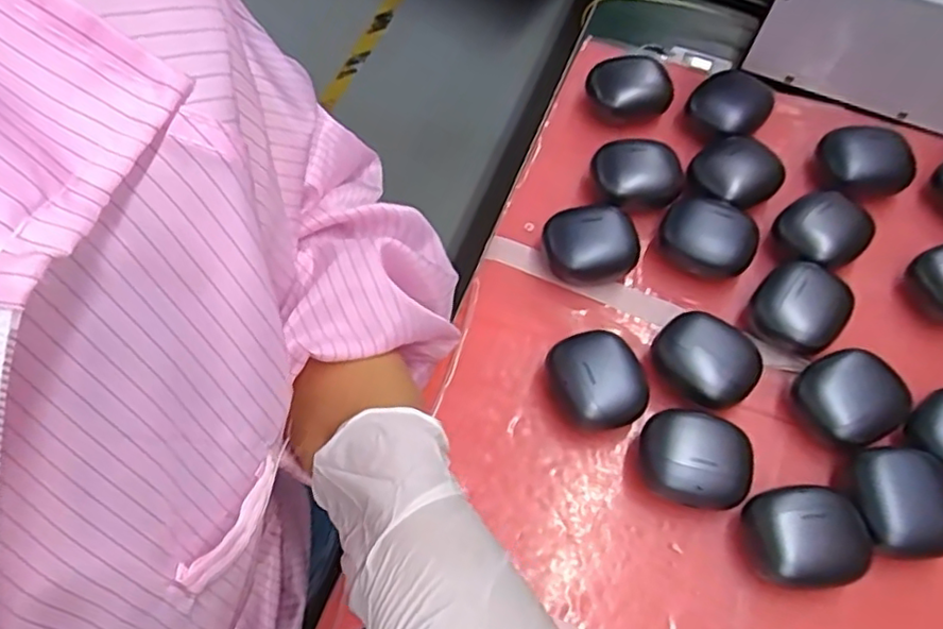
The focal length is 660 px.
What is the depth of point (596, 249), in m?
0.401
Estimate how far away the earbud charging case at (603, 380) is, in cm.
37.4
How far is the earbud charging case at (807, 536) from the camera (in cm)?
33.5
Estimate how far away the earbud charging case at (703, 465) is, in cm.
35.3
